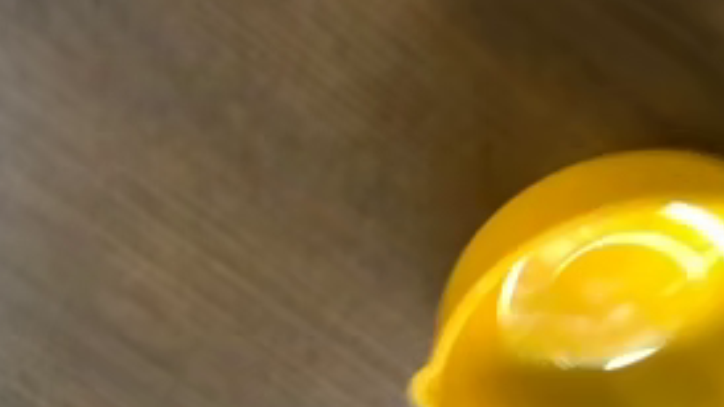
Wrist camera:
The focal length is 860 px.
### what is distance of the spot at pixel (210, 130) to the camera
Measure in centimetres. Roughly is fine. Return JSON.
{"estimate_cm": 15}

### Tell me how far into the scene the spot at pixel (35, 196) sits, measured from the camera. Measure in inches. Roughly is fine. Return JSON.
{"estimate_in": 6}

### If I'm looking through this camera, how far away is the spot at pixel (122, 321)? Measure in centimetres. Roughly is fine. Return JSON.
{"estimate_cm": 16}

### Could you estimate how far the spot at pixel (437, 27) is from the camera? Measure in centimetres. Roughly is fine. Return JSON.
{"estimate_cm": 14}

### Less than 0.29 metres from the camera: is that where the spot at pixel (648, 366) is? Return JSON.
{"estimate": true}

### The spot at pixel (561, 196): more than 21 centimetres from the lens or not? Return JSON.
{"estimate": false}

